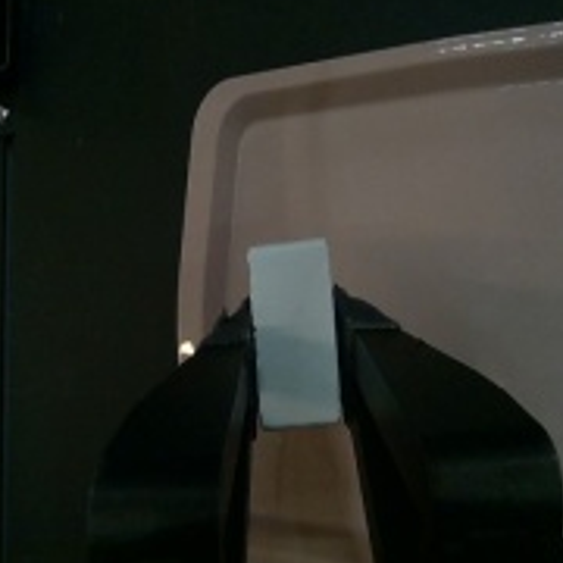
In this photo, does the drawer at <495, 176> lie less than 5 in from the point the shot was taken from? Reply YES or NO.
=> NO.
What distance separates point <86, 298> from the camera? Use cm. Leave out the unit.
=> 25.5
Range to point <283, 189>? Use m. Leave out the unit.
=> 0.209
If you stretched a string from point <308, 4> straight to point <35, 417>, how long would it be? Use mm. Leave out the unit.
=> 212
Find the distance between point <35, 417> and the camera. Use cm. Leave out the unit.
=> 26.2
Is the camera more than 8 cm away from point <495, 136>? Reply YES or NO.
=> YES.
